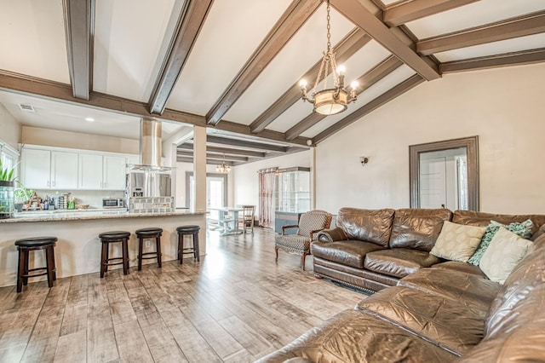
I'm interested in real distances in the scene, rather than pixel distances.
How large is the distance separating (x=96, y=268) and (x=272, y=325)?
3260 mm

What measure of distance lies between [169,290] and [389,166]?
485 cm

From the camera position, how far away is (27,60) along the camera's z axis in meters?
3.20

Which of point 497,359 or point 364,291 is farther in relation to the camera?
point 364,291

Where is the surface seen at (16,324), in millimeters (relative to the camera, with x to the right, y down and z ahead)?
(-2487, 1386, 2469)

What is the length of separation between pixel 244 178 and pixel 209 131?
17.2ft

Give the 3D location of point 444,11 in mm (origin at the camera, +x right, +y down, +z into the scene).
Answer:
(2024, -2003, 2996)

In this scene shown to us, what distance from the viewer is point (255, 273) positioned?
4.06 m

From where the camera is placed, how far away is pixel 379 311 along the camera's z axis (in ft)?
5.56

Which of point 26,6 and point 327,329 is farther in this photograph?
point 26,6

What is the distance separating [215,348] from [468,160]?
497 centimetres

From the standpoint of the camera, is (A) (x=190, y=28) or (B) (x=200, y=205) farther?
(B) (x=200, y=205)

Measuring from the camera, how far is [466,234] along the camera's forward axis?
9.39ft

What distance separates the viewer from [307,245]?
13.9 feet

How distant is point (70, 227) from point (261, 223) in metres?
6.22

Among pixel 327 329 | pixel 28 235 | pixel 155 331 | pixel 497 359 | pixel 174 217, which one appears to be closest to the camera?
pixel 497 359

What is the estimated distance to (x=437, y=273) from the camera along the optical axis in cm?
234

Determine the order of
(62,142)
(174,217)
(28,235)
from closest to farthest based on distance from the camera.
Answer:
(28,235), (174,217), (62,142)

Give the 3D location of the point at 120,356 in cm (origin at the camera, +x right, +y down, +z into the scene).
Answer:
(-119, 138, 200)

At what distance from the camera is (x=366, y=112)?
19.2 feet

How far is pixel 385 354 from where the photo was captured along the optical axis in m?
1.23

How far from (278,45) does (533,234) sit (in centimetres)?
362

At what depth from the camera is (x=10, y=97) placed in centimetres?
399
